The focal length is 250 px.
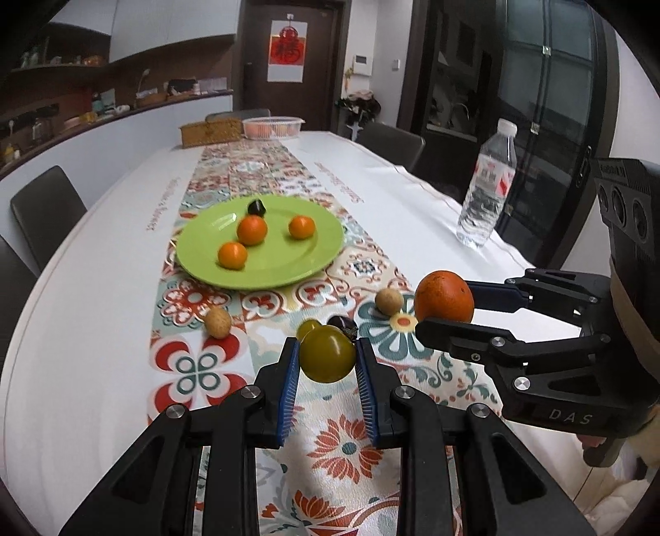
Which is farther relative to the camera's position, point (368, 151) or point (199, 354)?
point (368, 151)

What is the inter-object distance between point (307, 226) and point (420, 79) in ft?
6.51

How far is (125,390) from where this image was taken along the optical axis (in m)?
0.15

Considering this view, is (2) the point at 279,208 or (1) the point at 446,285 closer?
(1) the point at 446,285

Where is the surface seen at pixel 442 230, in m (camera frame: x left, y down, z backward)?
(-0.204, -0.088, -0.412)

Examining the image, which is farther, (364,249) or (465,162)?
(465,162)

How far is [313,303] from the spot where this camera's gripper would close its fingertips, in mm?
125

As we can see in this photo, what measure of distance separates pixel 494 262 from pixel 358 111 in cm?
199.0

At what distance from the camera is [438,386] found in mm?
191

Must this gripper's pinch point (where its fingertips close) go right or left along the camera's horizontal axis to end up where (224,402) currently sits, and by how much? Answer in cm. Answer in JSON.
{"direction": "left", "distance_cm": 3.3}

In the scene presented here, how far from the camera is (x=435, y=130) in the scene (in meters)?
1.79

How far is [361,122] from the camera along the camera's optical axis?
1882 mm

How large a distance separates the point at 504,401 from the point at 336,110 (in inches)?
99.30

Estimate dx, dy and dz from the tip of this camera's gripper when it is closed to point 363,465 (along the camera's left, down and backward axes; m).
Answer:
(-0.025, 0.094, -0.010)

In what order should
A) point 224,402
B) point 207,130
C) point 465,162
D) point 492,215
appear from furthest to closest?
1. point 465,162
2. point 207,130
3. point 492,215
4. point 224,402

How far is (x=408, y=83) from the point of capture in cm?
142.8

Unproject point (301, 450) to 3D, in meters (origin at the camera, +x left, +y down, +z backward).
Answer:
(0.018, 0.119, -0.147)

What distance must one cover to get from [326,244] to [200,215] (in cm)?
19.5

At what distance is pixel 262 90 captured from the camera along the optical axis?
70.19 inches

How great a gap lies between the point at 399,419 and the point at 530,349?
69 millimetres

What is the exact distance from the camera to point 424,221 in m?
0.43

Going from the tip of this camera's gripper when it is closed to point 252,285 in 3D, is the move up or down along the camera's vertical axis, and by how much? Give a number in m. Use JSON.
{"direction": "up", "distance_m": 0.030}

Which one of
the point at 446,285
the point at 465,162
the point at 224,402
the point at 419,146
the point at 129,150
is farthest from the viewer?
the point at 465,162

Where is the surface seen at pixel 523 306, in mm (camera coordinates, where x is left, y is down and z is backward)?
(-124, 16, -124)

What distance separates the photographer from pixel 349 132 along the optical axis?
2019mm

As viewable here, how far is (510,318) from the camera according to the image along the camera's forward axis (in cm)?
26.0

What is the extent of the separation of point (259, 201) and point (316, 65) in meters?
2.35
